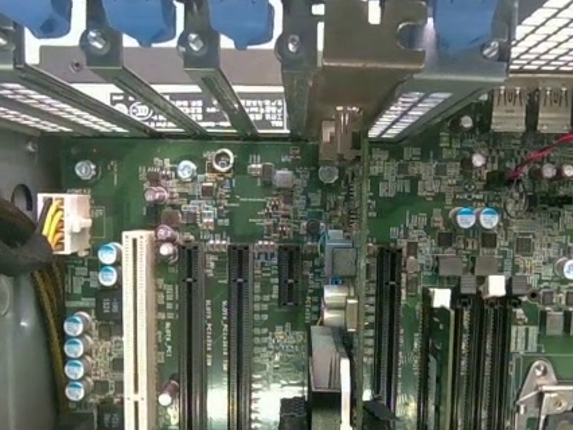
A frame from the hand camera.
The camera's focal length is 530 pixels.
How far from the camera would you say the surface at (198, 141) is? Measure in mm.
221 mm
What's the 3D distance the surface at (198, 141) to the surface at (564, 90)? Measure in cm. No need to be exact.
14 cm
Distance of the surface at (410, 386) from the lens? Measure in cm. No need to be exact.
22 cm
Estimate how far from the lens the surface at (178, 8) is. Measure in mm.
109 mm
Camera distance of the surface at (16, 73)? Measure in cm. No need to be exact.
12 cm
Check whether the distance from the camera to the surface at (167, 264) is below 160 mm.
no
